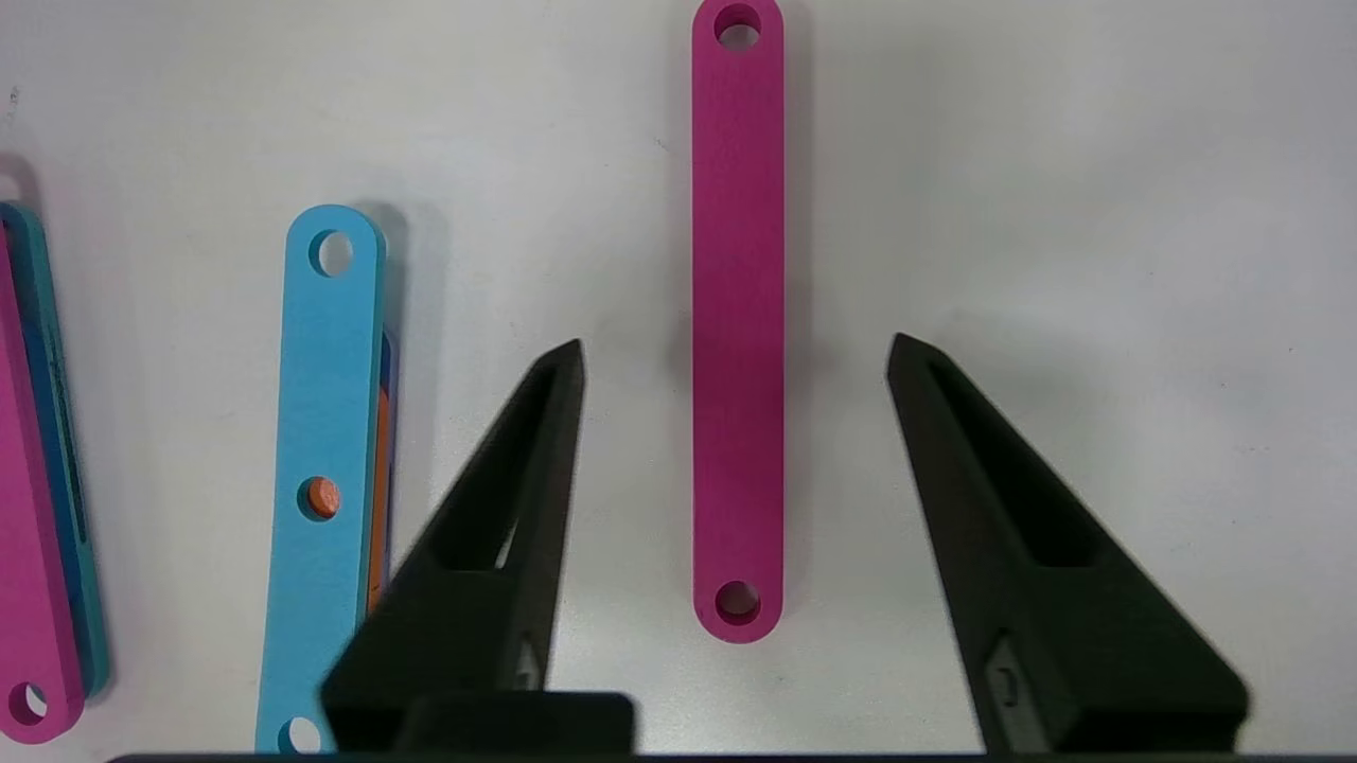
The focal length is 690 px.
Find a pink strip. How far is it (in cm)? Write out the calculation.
Pixel: (737, 75)
Endpoints: (693, 321), (783, 321)
Size in pixels = 783 − 693 = 90 px
Real size ≈ 1.7 cm
Distance from the camera = focal length × real size ÷ size in pixels = 690 × 1.7 ÷ 90 = 13.0 cm
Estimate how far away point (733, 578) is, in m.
0.135
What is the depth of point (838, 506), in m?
0.137
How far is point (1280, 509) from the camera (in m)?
0.127
